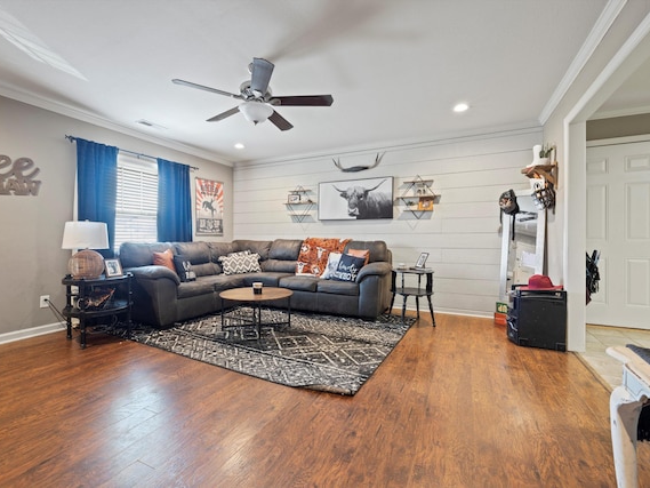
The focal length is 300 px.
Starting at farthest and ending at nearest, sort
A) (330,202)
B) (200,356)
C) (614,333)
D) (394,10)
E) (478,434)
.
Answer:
(330,202)
(614,333)
(200,356)
(394,10)
(478,434)

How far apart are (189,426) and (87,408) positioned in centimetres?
72

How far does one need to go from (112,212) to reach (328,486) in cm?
398

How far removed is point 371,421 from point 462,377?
0.97 m

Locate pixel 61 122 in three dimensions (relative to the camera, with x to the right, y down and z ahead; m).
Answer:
(-3.03, -1.39, 3.34)

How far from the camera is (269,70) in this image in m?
2.29

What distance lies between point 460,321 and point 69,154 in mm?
5186

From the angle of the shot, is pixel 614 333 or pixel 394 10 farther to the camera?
pixel 614 333

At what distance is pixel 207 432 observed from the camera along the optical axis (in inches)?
63.5

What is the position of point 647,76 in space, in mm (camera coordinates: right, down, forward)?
(2843, -1488, 2821)

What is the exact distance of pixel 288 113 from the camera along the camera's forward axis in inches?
145

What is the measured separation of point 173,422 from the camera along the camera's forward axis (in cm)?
170

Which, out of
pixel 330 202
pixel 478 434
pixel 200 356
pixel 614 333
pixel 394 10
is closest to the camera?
pixel 478 434

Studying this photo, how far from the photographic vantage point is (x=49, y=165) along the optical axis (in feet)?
10.7

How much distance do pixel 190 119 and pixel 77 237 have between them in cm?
190

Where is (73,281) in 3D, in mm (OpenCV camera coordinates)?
(-2505, 374, 2906)

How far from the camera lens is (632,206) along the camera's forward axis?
12.2 ft

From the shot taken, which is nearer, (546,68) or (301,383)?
(301,383)

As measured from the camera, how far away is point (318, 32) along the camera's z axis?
220 centimetres

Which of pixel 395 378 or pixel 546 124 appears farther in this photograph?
pixel 546 124

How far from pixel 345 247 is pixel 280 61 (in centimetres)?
271

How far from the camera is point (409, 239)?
182 inches

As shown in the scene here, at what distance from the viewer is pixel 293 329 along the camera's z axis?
341cm
